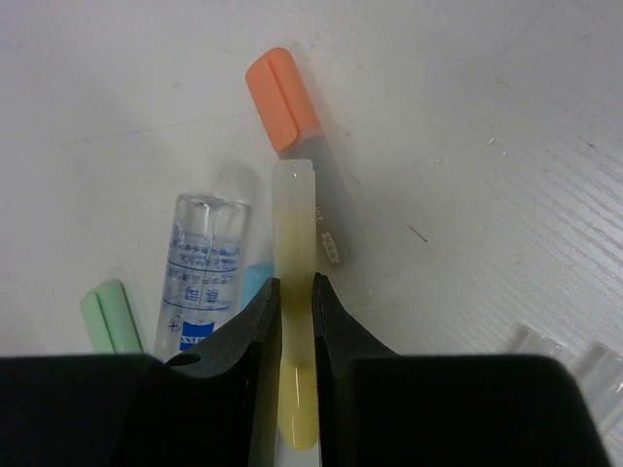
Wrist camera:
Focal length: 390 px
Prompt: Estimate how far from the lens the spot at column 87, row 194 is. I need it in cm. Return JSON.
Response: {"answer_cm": 23.6}

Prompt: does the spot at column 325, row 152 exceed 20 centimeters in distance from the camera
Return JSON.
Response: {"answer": false}

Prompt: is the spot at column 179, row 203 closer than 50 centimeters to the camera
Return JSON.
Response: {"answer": true}

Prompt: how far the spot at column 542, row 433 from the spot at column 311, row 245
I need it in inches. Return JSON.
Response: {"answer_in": 4.7}

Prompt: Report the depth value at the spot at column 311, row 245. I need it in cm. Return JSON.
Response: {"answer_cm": 14.7}

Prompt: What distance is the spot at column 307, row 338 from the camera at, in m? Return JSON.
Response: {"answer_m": 0.146}

